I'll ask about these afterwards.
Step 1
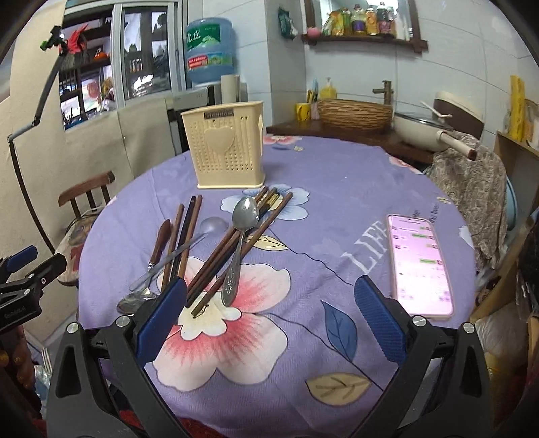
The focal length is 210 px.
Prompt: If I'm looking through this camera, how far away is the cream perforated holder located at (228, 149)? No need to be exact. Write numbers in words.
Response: Thirty-four centimetres

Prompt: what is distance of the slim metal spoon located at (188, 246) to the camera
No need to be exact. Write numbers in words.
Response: Twenty-five centimetres

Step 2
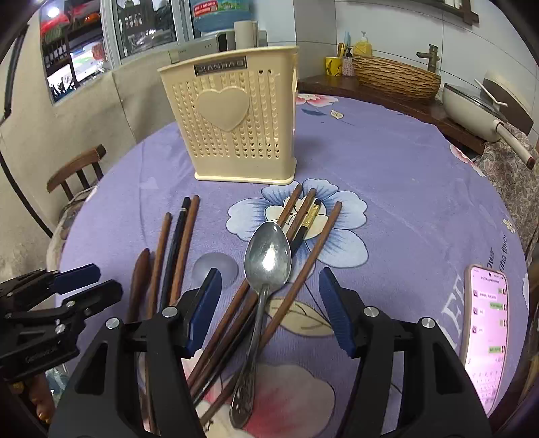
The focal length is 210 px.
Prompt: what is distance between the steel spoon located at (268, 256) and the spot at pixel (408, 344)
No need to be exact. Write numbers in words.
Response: Eleven centimetres

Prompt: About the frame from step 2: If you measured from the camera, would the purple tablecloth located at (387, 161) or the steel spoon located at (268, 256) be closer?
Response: The steel spoon

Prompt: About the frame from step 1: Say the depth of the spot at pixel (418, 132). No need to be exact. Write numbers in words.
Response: Fifty-eight centimetres

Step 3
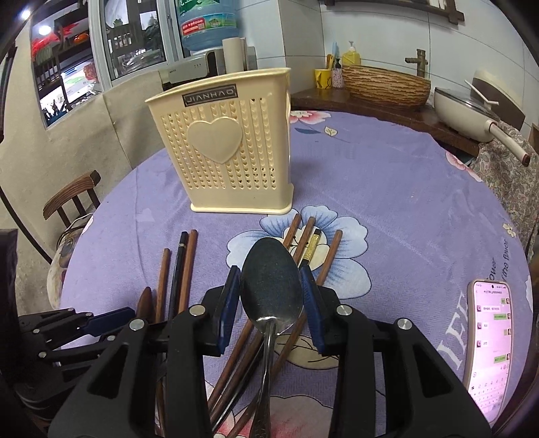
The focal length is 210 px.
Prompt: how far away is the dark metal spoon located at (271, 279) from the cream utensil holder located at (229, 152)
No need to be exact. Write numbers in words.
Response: Thirteen centimetres

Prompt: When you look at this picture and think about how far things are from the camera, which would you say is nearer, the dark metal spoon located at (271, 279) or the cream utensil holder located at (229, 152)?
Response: The dark metal spoon

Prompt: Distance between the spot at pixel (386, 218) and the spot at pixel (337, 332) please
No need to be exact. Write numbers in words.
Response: Nineteen centimetres

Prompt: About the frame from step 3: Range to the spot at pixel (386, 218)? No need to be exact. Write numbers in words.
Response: Twenty-one centimetres

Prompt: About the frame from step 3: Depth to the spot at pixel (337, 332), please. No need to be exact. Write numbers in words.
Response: Seven centimetres

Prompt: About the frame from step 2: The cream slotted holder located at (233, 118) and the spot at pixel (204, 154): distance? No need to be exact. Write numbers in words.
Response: Seven centimetres

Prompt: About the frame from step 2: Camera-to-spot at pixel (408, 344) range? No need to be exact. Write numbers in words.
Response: Six centimetres

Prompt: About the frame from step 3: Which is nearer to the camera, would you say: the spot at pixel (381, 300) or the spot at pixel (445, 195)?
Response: The spot at pixel (381, 300)

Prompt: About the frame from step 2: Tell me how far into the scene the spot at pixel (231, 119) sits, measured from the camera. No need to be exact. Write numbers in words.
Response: Nineteen centimetres

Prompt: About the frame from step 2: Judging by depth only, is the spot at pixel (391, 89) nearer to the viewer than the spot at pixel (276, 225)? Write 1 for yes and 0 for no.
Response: 0

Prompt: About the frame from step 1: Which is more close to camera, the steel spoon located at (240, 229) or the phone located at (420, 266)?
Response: The phone

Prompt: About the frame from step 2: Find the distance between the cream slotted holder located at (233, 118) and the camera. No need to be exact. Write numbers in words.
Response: Nineteen centimetres

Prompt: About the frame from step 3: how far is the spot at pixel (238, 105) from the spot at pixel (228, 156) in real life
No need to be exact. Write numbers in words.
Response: Five centimetres

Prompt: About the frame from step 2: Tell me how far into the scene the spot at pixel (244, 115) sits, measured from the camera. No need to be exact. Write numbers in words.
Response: Eighteen centimetres

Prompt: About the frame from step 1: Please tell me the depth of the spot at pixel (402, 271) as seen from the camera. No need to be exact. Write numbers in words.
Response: Eighteen centimetres

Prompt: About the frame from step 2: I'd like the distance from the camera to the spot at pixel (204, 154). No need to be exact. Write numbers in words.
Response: Twenty-three centimetres

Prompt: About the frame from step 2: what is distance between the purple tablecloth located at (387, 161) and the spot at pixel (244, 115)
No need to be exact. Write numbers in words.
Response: Twenty-one centimetres

